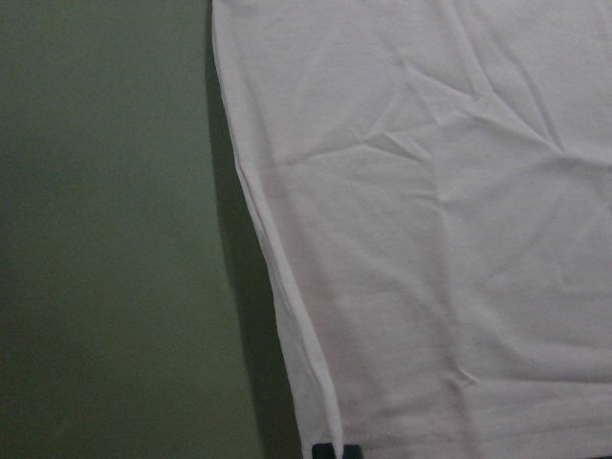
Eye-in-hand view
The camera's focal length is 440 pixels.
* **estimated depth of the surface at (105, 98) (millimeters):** 193
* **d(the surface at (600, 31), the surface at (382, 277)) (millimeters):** 181
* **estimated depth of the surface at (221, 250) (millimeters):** 189
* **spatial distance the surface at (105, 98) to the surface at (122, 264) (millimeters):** 73
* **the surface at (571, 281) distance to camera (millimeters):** 209
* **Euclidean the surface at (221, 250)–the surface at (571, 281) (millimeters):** 163
